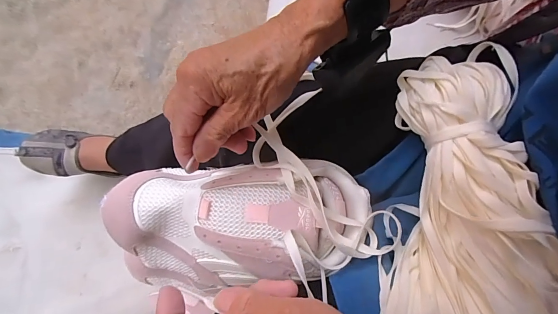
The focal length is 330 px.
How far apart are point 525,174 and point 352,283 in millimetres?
161

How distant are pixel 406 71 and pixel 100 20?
0.795 metres

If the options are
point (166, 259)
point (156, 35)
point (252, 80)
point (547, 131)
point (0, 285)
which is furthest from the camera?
point (156, 35)

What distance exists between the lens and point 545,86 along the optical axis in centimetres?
22.5

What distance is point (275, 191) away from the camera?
0.292m

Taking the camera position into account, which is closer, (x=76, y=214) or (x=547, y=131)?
(x=547, y=131)

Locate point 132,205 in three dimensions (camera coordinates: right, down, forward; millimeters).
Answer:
(-127, 42, 287)

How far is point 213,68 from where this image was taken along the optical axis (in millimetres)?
210

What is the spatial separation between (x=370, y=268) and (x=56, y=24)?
36.10 inches

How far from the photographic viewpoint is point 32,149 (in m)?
0.575

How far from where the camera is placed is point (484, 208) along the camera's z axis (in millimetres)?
236

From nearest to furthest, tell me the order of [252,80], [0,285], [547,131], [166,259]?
[252,80], [547,131], [166,259], [0,285]

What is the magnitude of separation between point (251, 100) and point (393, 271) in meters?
0.189

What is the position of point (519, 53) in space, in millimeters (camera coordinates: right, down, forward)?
(260, -112, 343)

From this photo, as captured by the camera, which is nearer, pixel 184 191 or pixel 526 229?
pixel 526 229

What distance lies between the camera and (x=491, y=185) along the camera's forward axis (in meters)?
0.237

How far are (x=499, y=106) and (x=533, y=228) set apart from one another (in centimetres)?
9.7

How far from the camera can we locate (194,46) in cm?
86.7

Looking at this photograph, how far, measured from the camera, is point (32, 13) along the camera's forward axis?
77.5 centimetres

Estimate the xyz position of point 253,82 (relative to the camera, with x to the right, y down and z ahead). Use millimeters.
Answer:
(-16, -48, 211)

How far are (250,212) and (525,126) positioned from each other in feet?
0.755

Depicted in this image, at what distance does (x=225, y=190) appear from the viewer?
29.3 centimetres

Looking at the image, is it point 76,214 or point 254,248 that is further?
point 76,214
